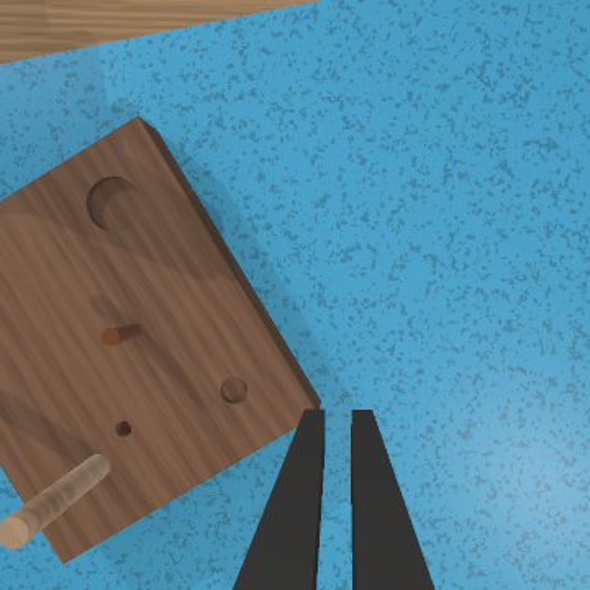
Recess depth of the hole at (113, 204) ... 0.3 cm
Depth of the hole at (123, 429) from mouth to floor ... 0.9 cm
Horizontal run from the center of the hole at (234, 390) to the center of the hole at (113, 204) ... 8.5 cm
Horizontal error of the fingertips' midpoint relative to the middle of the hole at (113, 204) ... 10.7 cm
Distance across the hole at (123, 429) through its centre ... 0.6 cm
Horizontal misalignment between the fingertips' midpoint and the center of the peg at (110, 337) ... 8.1 cm
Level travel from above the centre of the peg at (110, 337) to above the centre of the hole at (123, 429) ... 3.9 cm
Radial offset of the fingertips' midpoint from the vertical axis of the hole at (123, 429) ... 8.8 cm
